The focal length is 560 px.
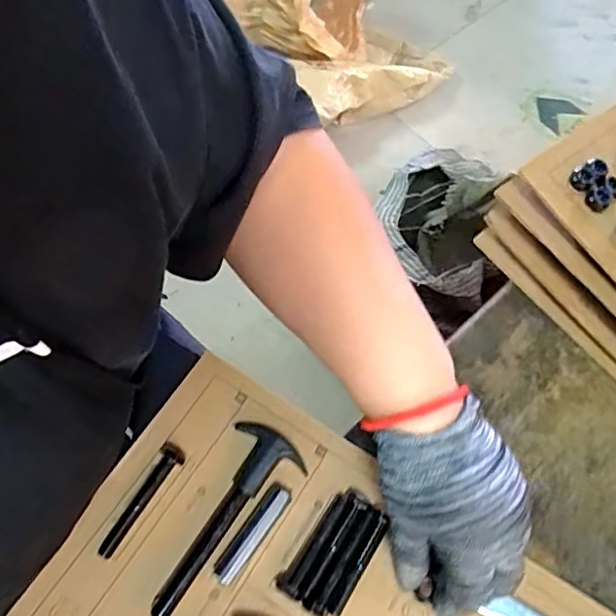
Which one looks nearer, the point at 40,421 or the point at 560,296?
the point at 40,421

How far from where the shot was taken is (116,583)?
1.133 ft

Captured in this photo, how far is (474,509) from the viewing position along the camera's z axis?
294 millimetres

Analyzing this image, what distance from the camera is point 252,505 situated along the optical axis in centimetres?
37.0

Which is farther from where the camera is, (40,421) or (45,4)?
(40,421)

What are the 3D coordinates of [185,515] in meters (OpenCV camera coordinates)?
(-0.081, 0.138, 0.370)

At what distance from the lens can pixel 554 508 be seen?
0.393 m

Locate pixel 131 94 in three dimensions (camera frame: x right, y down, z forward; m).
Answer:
(-0.069, -0.083, 0.227)

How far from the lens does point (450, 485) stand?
298mm

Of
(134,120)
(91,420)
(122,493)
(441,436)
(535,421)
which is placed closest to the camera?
(134,120)

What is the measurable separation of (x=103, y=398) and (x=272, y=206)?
142 millimetres

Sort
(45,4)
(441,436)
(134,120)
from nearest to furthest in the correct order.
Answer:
(45,4)
(134,120)
(441,436)

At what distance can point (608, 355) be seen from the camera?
17.23 inches

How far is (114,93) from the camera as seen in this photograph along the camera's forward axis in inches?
8.67

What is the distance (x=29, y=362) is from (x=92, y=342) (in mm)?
27

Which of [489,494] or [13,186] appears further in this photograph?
[489,494]

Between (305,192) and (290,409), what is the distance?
0.156m

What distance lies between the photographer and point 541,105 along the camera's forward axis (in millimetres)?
1564

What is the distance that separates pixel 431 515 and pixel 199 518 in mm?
159

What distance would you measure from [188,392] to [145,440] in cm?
4.4

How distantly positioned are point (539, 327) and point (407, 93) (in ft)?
3.688

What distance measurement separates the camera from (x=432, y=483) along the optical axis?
300mm

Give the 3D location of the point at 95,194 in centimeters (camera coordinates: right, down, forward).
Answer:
(-8.4, -4.5, 22.7)
